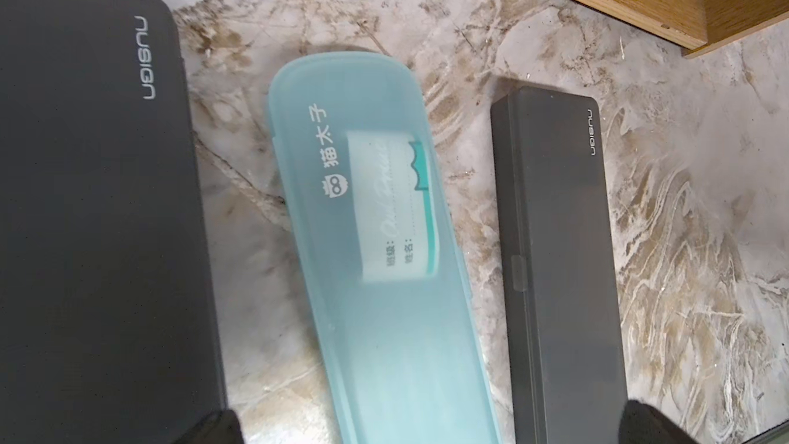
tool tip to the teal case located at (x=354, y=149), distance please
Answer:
Right now, the teal case located at (x=354, y=149) is 11.1 centimeters from the gripper tips.
